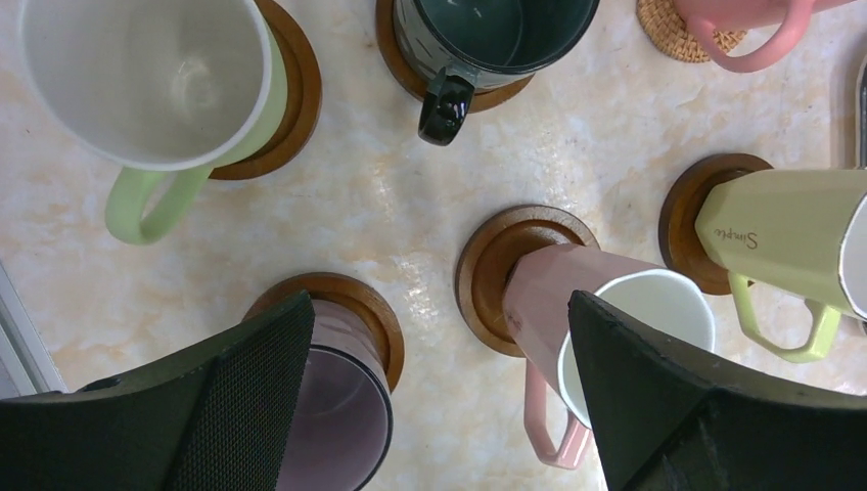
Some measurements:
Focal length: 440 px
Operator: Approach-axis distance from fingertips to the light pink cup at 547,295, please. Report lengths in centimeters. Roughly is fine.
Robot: About 5 cm.
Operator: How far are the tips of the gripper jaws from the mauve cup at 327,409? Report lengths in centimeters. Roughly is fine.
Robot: About 18 cm.
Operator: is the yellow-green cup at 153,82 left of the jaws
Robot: Yes.
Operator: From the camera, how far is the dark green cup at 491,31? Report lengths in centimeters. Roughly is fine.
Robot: About 27 cm.
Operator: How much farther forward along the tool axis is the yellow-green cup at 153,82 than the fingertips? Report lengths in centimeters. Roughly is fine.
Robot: About 12 cm.
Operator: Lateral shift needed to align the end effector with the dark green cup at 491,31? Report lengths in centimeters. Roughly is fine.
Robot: Right: 3 cm.
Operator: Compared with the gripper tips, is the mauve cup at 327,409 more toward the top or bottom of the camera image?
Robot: Bottom.
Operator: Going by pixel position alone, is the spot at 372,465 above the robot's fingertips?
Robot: No.
